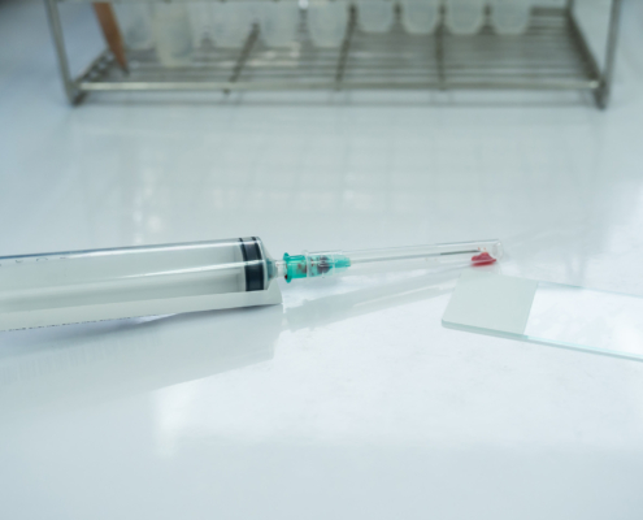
Query: Checking: how far is the black rubber plunger seal located at (253, 264) from the point at (48, 207)? Say it as you would aloud.
Result: Twelve centimetres.
Query: Tell me if the black rubber plunger seal located at (253, 264) is nearer to the camera than 80 centimetres.
Result: Yes.
Query: From where this photo was taken, how far away is the point at (551, 125)? Say it as you would aloud.
Result: Fifty centimetres.
